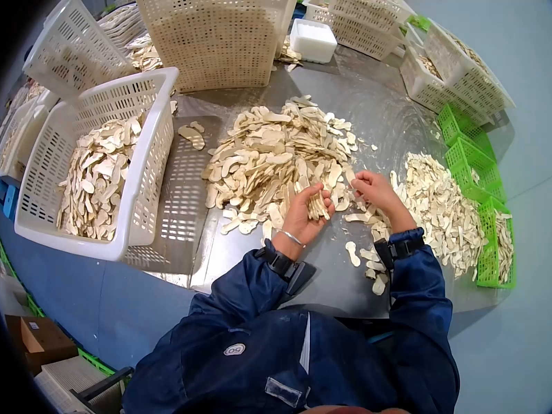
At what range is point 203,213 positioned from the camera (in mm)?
465

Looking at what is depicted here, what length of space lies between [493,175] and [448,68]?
0.55m

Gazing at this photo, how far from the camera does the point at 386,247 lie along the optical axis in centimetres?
40.3

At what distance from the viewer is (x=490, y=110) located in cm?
50.3

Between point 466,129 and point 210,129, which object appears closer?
point 210,129

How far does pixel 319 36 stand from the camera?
2.055ft

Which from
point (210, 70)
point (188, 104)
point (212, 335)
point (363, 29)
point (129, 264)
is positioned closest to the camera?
point (212, 335)

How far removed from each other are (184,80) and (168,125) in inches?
8.53

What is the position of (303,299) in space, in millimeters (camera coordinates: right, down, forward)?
(55, 200, 421)

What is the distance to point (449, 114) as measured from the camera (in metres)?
0.62

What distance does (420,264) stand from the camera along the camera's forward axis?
0.32 meters

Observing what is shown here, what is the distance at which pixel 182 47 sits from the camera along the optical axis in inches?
15.23

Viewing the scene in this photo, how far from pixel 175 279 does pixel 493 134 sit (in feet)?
4.73

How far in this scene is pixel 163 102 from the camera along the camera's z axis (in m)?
0.32

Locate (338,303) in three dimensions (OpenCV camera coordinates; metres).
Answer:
(0.131, 0.214, 0.413)

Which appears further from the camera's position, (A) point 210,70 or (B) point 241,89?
(B) point 241,89

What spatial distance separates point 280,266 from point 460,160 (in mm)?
741

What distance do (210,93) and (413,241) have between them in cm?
70.8

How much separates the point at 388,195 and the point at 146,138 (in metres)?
0.47

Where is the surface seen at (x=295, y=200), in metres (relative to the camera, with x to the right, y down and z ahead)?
(0.036, -0.013, 0.395)

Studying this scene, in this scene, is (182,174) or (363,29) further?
(363,29)

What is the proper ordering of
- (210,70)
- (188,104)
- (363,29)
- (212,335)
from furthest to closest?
(363,29) → (188,104) → (210,70) → (212,335)

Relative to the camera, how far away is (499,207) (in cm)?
47.4
